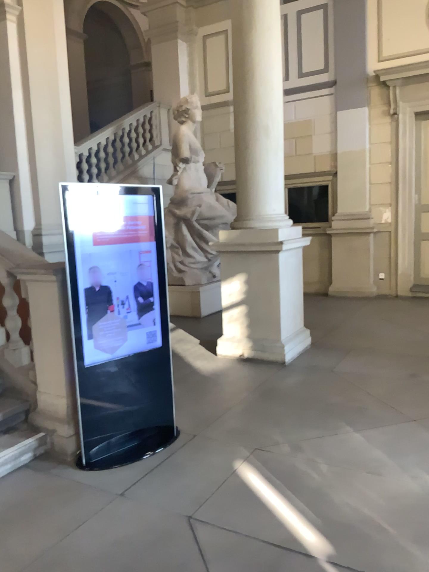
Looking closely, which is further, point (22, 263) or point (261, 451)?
point (22, 263)

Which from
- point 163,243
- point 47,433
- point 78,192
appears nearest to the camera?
point 78,192

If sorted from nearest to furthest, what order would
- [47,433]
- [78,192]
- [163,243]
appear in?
[78,192], [47,433], [163,243]

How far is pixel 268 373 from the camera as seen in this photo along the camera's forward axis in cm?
484

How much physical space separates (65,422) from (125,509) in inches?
36.5

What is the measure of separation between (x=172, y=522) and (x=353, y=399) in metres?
2.07

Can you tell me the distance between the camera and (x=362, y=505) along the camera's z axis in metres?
2.54

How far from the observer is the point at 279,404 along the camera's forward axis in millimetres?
3986

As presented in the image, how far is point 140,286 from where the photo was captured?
3355 millimetres

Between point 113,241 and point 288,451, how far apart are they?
1.81 m

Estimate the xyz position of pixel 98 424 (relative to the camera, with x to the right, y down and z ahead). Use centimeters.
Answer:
(-76, 95, 313)

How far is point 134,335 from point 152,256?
22.2 inches

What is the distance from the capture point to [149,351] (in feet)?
11.2

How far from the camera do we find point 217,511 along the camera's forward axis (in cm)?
255

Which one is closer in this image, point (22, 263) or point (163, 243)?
point (22, 263)

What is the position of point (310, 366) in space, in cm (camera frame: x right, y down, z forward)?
(100, 90, 494)

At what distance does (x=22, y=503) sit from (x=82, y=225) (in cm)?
168

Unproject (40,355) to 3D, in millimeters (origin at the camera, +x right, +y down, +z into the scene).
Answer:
(-1210, 527, 3336)

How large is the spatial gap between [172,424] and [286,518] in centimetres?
123

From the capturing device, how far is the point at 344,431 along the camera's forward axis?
11.2ft

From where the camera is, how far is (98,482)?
2891 millimetres

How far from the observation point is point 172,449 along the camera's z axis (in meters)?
3.28
